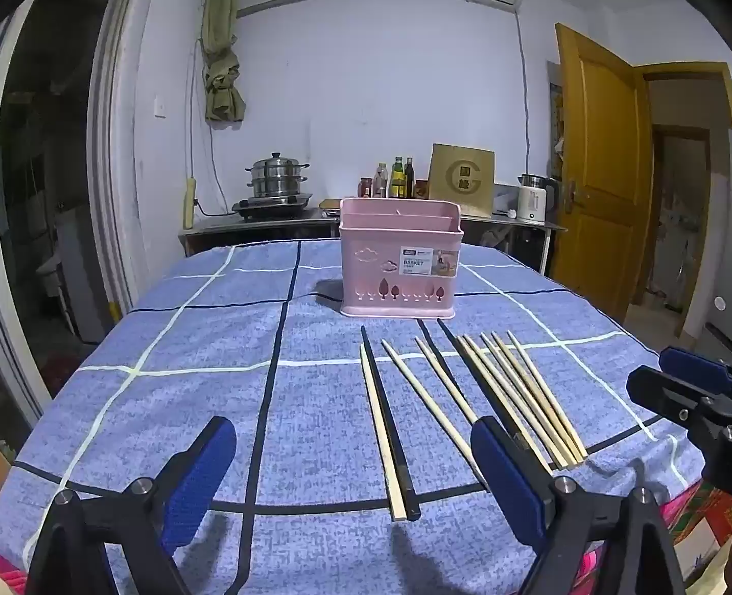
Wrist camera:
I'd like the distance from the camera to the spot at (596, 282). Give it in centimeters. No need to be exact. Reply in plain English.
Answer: From the lens, the spot at (596, 282) is about 153 centimeters away.
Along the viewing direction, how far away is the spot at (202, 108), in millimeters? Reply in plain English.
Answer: The z-distance from the camera to the spot at (202, 108) is 1272 millimeters.
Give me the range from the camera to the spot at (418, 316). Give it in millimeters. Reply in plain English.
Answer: Looking through the camera, the spot at (418, 316) is about 386 millimeters away.
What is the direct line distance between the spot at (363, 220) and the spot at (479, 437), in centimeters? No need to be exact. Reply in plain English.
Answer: From the spot at (363, 220) to the spot at (479, 437) it is 33 centimeters.
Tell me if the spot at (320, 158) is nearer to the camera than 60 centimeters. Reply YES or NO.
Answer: NO
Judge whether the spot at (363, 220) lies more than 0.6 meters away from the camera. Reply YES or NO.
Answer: NO
